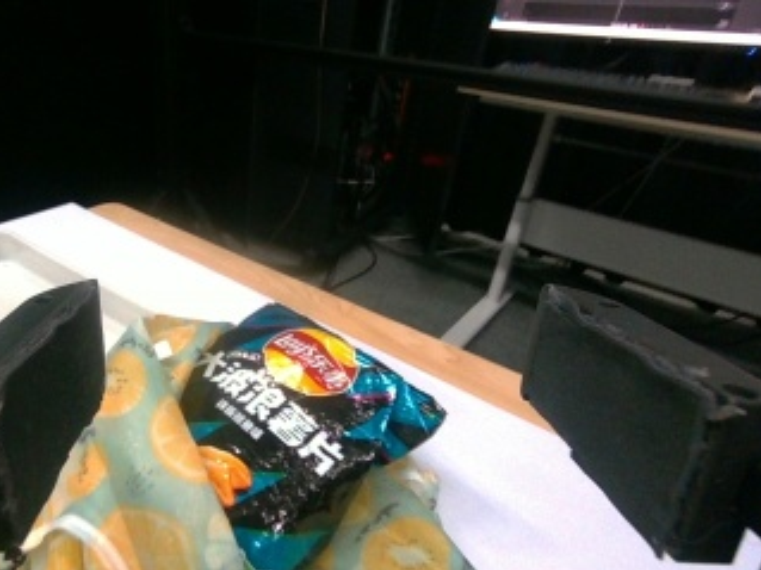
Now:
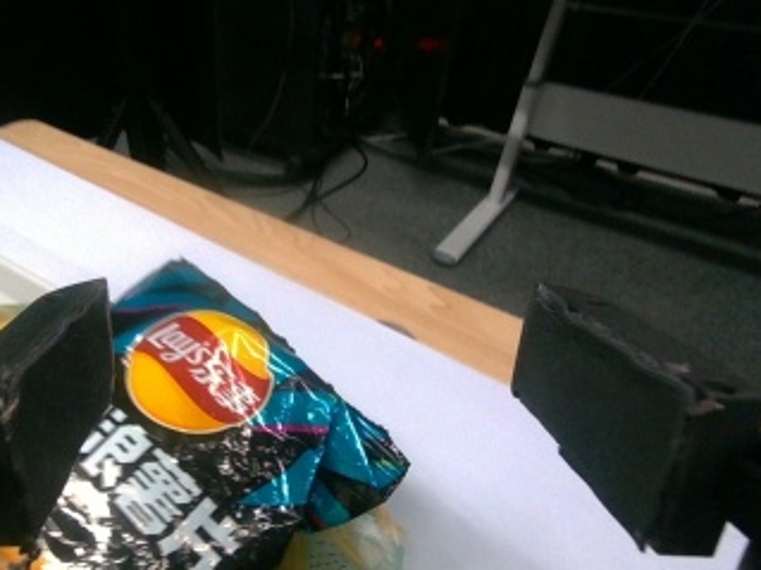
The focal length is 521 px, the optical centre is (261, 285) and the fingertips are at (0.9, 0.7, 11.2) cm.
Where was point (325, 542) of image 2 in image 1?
[387, 479]
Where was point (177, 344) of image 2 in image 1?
[295, 345]
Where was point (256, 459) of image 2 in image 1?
[350, 411]
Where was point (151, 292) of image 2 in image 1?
[265, 318]
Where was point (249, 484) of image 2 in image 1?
[347, 425]
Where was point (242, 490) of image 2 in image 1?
[344, 428]
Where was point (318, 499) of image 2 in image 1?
[388, 439]
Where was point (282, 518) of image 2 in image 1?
[368, 445]
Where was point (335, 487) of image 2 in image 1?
[398, 431]
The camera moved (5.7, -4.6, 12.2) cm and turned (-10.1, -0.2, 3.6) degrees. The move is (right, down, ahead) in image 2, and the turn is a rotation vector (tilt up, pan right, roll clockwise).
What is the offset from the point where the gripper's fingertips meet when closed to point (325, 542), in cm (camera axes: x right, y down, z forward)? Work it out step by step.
In image 1: (387, 479)
Lens distortion: small
Corrected for the turn = (387, 479) rotated by (10.1, 0.2, -3.6) degrees = (392, 372)
Shift in y = 372 - 542 = -170 px
Pixels from centre = 372 - 285 = 87 px
Depth = (focal length * move down - pixels from centre * move ahead) / shift = (521 * (-4.6) - 87 * 12.2) / (-170) = (-2396.6 - 1061.4) / (-170) = -3458 / (-170) = 20.3 cm
Right of the camera = (x - centre x) * depth / focal length = (325 - 261) * 20.3 / 521 = 2.5 cm
Down from the camera = (y - centre y) * depth / focal length = (542 - 285) * 20.3 / 521 = 10.0 cm
Offset = (right, down, depth) - fingertips = (2.5, 10.0, 20.3) - (0.9, 0.7, 11.2) = (1.6, 9.3, 9.1) cm
Between the fingers? no
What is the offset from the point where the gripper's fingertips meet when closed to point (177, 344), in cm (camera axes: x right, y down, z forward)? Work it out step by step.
In image 1: (295, 345)
Lens distortion: small
Corrected for the turn = (295, 345) rotated by (10.1, 0.2, -3.6) degrees = (297, 251)
Shift in x = 297 - 177 = 120 px
Pixels from centre = 297 - 261 = 36 px
Depth = (focal length * move right - pixels from centre * move ahead) / shift = (521 * 5.7 - 36 * 12.2) / 120 = (2969.7 - 439.2) / 120 = 2530.5 / 120 = 21.1 cm
Right of the camera = (x - centre x) * depth / focal length = (177 - 261) * 21.1 / 521 = -3.4 cm
Down from the camera = (y - centre y) * depth / focal length = (344 - 285) * 21.1 / 521 = 2.4 cm
Offset = (right, down, depth) - fingertips = (-3.4, 2.4, 21.1) - (0.9, 0.7, 11.2) = (-4.3, 1.7, 9.9) cm
Between the fingers? no
